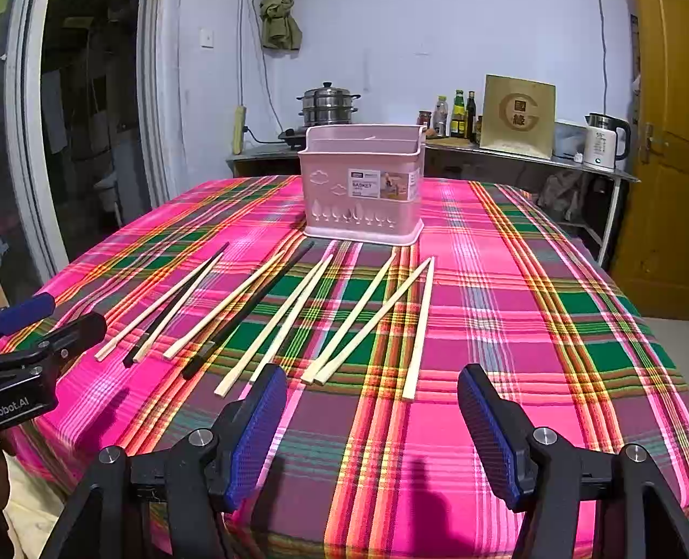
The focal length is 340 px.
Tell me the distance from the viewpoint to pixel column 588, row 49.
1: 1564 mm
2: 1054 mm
2
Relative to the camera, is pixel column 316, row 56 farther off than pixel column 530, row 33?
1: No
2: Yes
2
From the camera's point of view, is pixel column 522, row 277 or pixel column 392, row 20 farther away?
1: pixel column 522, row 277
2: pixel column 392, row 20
2
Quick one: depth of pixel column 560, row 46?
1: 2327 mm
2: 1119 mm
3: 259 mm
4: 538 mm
2
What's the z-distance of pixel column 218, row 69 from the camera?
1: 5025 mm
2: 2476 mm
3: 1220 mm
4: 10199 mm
3
